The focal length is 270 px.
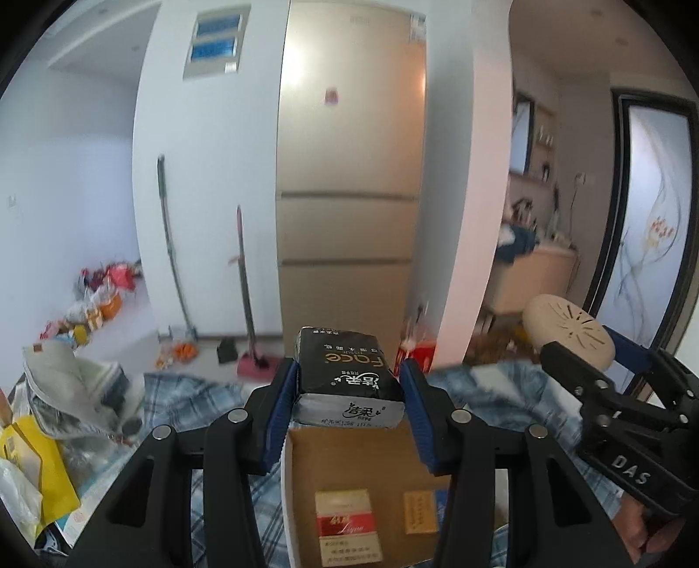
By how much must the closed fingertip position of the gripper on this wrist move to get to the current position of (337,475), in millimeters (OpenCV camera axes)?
(-13, 179, 136)

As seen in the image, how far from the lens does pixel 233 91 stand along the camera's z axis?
1.001m

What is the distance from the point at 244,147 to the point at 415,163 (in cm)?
87.7

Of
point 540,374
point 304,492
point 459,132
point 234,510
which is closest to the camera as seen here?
point 234,510

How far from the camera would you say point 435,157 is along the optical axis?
1242 mm

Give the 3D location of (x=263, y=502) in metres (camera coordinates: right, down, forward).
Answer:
(-0.095, 0.230, 0.220)

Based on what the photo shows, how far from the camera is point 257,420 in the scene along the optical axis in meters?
0.073

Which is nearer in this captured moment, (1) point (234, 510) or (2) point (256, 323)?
(1) point (234, 510)

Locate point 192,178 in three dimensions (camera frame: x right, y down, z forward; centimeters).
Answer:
(-84.4, -62.3, 116.8)

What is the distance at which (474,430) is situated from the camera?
0.216ft

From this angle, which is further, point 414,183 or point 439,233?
point 439,233

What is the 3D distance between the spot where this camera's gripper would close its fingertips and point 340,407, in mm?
31

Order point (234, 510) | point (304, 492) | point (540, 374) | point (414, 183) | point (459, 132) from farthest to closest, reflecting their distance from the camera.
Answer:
point (459, 132)
point (414, 183)
point (540, 374)
point (304, 492)
point (234, 510)

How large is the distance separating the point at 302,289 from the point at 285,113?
2.134 feet

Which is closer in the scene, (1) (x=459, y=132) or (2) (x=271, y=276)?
(1) (x=459, y=132)

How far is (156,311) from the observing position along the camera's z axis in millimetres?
1454

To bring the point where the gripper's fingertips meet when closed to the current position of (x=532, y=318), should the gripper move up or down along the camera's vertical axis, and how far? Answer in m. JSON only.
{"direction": "up", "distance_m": 0.019}

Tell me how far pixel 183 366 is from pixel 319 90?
1.582 meters

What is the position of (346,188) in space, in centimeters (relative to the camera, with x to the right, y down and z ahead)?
(-1.1, -36.9, 87.9)

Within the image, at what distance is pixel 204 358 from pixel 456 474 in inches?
67.73

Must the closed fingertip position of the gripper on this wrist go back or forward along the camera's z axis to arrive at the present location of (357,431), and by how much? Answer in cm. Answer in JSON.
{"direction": "forward", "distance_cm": 17.4}

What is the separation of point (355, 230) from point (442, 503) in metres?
0.871

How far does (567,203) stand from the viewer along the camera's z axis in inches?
56.47

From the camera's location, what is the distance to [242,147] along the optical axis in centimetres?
115.7

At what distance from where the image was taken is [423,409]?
0.080m

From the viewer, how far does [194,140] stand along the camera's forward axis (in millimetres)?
1075

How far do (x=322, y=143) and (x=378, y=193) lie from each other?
0.266 m
